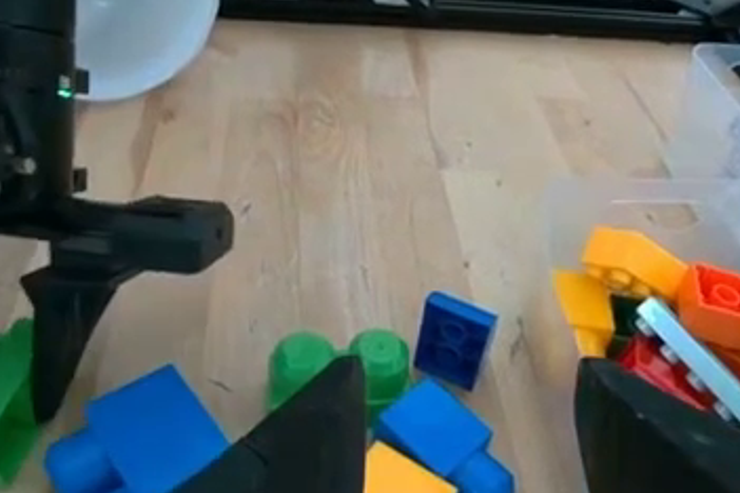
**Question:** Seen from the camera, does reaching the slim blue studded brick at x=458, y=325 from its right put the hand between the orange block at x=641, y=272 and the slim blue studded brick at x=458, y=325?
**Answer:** yes

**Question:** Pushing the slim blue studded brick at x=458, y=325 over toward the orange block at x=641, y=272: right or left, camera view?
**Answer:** right

